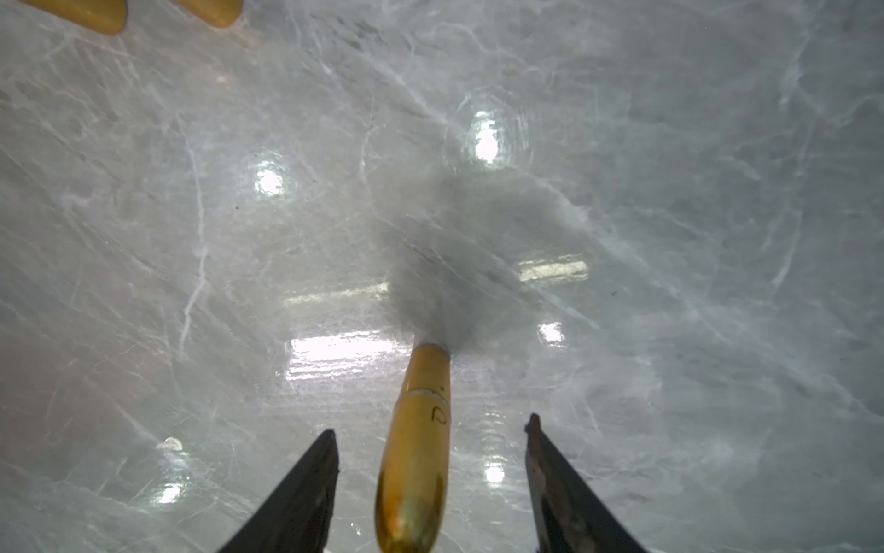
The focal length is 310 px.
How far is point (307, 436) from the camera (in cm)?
15.1
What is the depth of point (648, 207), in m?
0.116
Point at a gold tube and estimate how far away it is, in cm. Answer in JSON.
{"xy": [412, 480], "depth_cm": 7.7}
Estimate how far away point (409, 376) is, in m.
0.114
